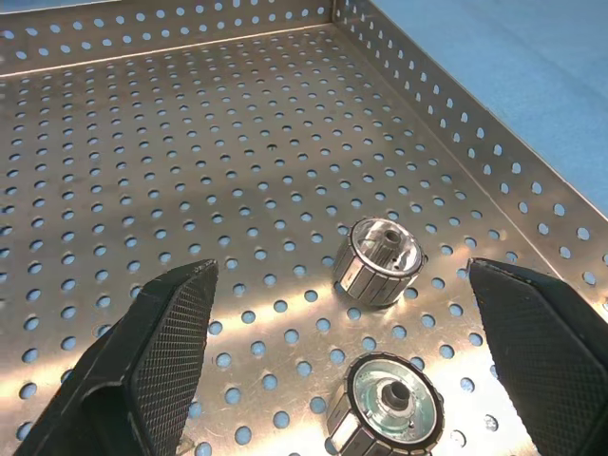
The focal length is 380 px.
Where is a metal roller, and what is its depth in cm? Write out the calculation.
Position in the image: (381, 258)
Opposite edges: (355, 298), (401, 226)
Size in pixels = sqrt((401 - 355)^2 + (298 - 226)^2) = 85 px
Real size ≈ 4.3 cm
Depth = focal length * real size / size in pixels = 380 * 4.3 / 85 = 19.2 cm
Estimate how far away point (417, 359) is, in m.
0.181
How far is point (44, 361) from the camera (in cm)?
17.0
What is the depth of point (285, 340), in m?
0.182
